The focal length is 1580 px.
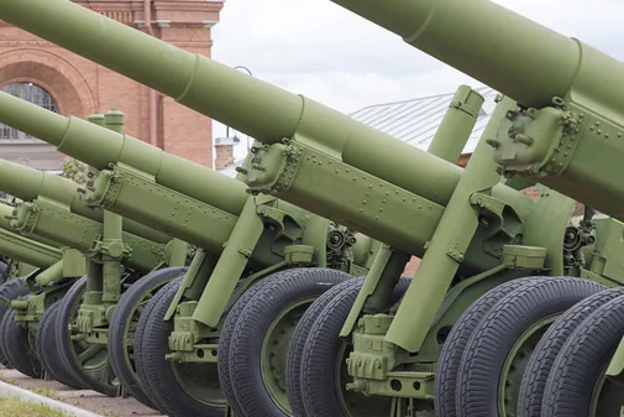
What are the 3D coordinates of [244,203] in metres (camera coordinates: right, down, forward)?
(-0.49, -0.04, 11.46)

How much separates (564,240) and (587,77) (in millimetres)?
3290

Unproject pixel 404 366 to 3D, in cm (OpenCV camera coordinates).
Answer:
(49, 83, 834)

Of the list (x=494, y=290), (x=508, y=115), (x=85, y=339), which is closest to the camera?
(x=508, y=115)

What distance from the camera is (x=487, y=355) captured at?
7.50 metres

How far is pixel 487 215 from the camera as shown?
8690 millimetres

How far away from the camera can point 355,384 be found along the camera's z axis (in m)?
8.37

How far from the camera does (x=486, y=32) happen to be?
5.65 meters

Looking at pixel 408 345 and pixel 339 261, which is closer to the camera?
pixel 408 345

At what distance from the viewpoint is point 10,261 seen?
18360 mm

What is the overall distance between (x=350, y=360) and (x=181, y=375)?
3.01 meters

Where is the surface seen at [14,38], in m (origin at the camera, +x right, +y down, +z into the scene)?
(-7.01, -3.99, 37.17)

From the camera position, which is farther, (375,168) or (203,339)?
(203,339)

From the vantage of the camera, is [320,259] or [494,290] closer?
[494,290]

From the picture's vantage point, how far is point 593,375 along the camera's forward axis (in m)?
6.55

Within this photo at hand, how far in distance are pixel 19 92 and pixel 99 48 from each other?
3133cm

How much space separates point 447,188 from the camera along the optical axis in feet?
28.6

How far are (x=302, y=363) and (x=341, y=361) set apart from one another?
23cm

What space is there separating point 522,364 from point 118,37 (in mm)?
2612

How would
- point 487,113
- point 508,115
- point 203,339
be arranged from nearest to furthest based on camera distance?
point 508,115 → point 203,339 → point 487,113

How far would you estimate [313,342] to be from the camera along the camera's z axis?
889 centimetres

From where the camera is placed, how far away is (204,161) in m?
37.3

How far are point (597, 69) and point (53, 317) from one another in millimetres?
9456
